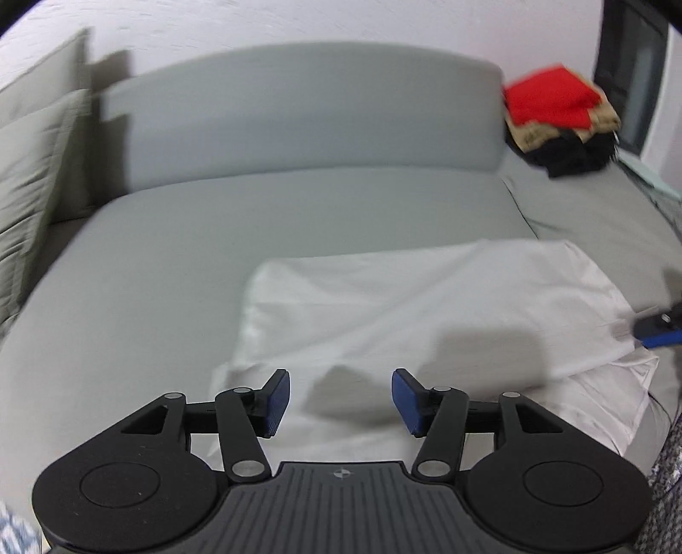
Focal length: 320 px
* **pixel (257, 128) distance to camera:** 52.6 cm.
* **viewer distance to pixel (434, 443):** 7.0 cm.
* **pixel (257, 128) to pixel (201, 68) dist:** 19.9 cm.
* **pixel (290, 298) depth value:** 31.6 cm.
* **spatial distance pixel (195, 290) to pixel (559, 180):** 60.1 cm.
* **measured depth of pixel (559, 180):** 44.8 cm.
